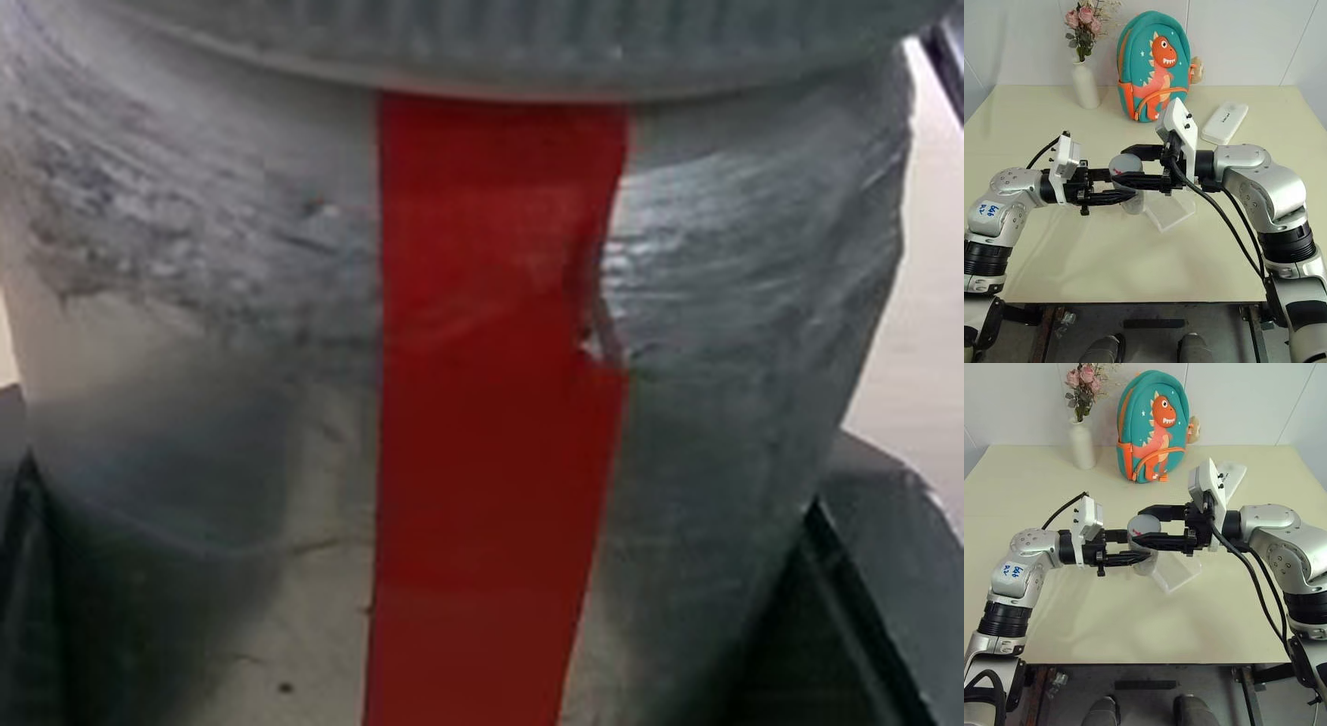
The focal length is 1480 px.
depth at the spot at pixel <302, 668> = 68 millimetres
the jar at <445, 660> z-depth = 68 millimetres
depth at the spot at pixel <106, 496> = 68 millimetres
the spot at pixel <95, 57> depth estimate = 58 millimetres
